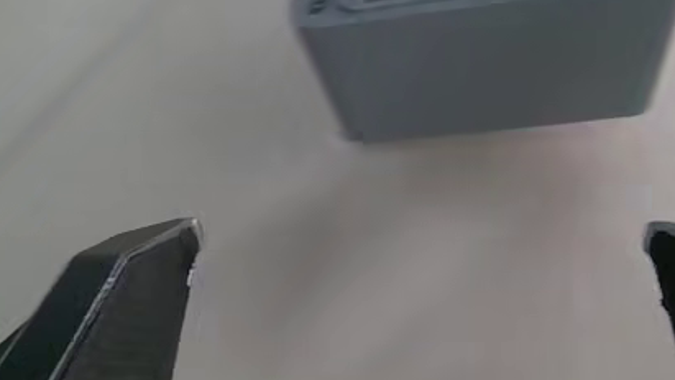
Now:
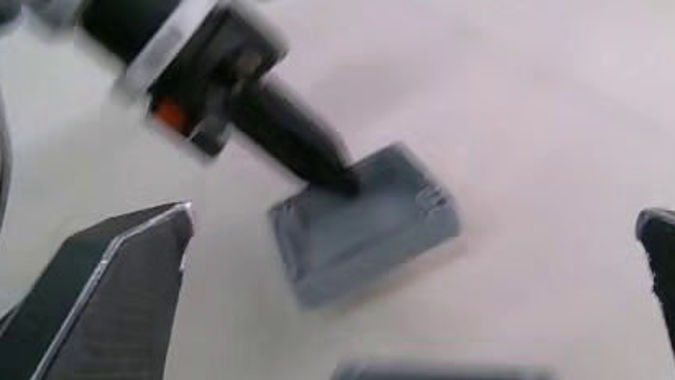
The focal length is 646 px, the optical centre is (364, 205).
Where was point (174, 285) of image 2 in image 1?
on the gripper
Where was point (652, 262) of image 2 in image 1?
on the gripper
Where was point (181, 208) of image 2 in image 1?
on the gripper
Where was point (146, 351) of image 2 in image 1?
on the gripper
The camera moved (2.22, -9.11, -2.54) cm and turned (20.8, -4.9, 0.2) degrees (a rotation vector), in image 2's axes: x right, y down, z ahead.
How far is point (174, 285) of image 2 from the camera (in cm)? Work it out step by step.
Match in image 1: it moves with the camera, so can't triangulate
Estimated depth: about 9.7 cm
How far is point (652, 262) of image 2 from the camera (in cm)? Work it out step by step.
Match in image 1: it moves with the camera, so can't triangulate
Estimated depth: about 10.0 cm
